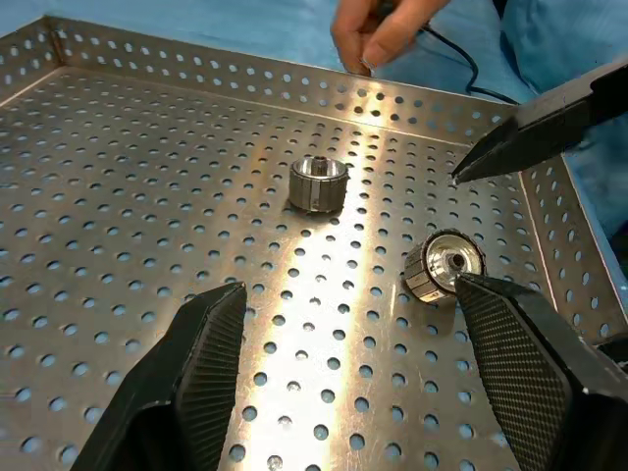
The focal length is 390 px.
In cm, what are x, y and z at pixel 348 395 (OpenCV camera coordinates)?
(1.8, 7.8, 19.1)

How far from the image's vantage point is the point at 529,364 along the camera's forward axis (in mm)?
72

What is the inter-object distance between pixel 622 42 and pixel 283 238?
38.1 centimetres

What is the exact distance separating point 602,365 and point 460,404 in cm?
15.2

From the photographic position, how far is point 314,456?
17.1 centimetres

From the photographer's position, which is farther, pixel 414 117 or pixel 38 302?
pixel 414 117

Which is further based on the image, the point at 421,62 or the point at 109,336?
the point at 421,62

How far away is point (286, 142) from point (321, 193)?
0.283 feet

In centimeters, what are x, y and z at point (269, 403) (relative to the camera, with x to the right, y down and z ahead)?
(-2.1, 7.9, 18.3)

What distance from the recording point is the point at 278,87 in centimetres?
34.5

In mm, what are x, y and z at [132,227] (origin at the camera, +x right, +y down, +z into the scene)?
(-116, -7, 247)

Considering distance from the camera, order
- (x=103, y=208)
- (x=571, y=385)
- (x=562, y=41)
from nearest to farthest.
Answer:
(x=571, y=385) → (x=103, y=208) → (x=562, y=41)

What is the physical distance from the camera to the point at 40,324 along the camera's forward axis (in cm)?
19.9

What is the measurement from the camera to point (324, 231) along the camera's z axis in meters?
0.256

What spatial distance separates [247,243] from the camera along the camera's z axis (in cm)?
25.0

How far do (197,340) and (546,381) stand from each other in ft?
0.206

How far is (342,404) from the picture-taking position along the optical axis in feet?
0.617

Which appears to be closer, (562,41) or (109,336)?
(109,336)

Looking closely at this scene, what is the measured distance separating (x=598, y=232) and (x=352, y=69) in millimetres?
219

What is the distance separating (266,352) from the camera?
0.200 meters

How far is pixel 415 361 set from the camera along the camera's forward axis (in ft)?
0.677

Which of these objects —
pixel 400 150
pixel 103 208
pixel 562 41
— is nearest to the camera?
pixel 103 208

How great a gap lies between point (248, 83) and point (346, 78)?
0.293 ft
